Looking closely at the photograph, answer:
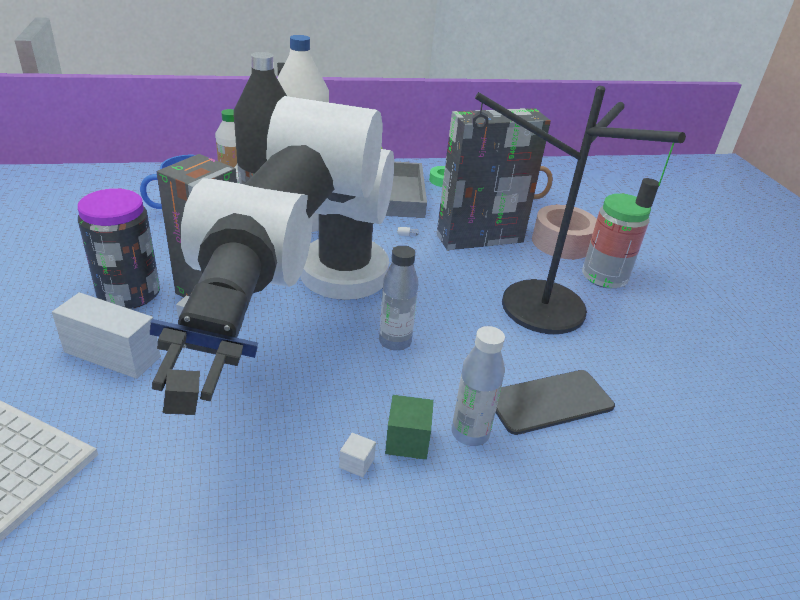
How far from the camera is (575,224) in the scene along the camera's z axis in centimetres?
116.5

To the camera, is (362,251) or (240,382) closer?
(240,382)

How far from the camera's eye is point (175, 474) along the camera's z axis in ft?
2.274

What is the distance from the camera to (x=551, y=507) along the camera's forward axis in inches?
27.42

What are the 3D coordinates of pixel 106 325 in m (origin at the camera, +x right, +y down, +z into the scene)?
(-0.353, 0.031, 0.777)

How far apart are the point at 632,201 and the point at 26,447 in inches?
34.38

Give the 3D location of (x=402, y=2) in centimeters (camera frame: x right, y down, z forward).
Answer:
(1.5, -179.7, 391.1)

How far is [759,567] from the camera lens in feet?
2.157

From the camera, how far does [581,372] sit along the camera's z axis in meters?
0.865

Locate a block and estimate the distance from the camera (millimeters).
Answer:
(357, 454), 696 millimeters

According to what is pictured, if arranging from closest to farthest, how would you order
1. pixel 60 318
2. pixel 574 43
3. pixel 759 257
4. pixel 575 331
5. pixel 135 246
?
pixel 60 318 < pixel 135 246 < pixel 575 331 < pixel 759 257 < pixel 574 43

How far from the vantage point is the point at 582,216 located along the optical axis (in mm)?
1148

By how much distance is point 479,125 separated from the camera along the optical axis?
83.0 centimetres

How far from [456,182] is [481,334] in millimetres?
408

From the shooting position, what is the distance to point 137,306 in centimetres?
90.8

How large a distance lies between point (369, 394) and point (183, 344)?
309mm

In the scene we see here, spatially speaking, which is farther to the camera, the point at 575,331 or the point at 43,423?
the point at 575,331

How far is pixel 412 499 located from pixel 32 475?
1.279ft
